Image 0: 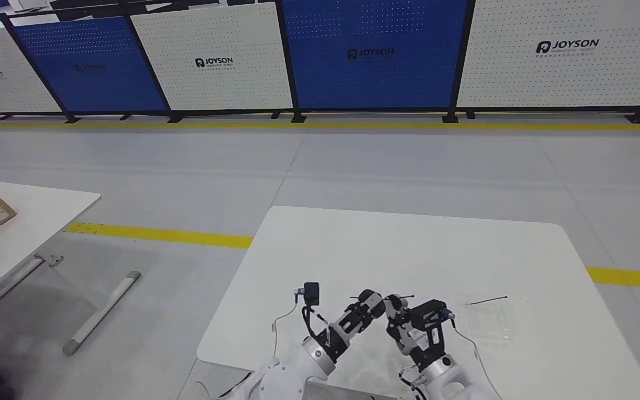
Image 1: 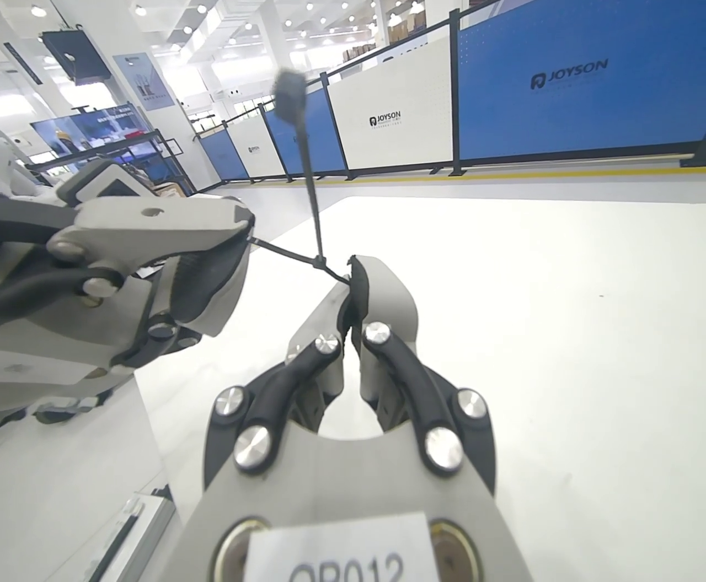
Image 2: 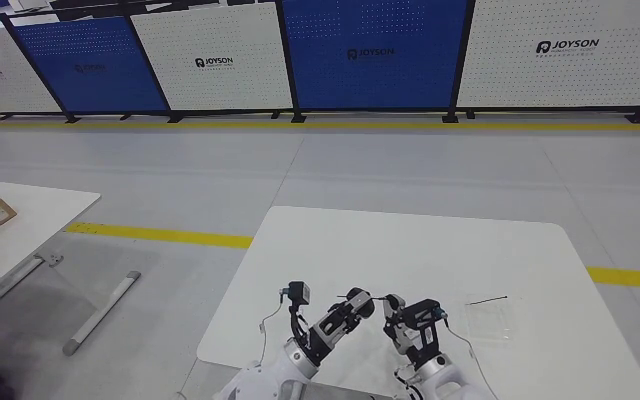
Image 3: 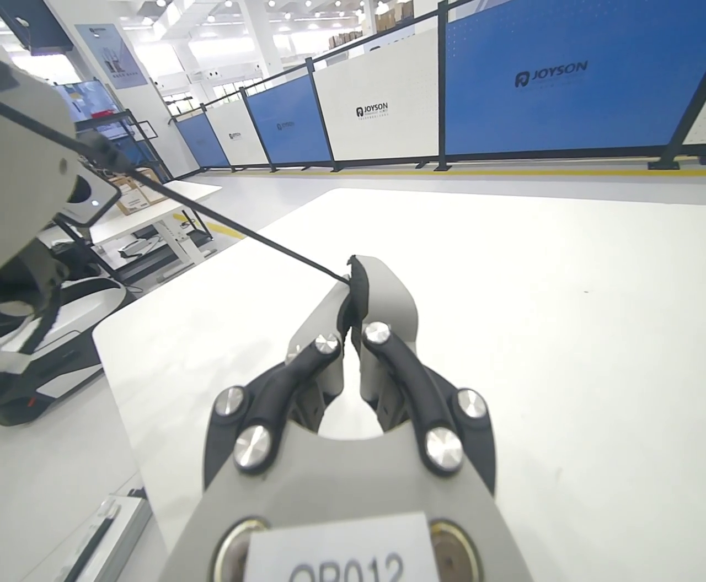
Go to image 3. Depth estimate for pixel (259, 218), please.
Somewhere near 8 ft.
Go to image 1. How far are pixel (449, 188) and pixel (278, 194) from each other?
About 7 ft.
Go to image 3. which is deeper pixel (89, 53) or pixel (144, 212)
Pixel (89, 53) sits farther back.
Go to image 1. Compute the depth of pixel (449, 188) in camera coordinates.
Maybe 7 ft.
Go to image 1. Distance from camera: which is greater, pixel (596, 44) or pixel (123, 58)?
Pixel (123, 58), I'd say.
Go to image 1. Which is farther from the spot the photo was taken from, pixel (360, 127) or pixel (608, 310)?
Pixel (360, 127) is the farther one.
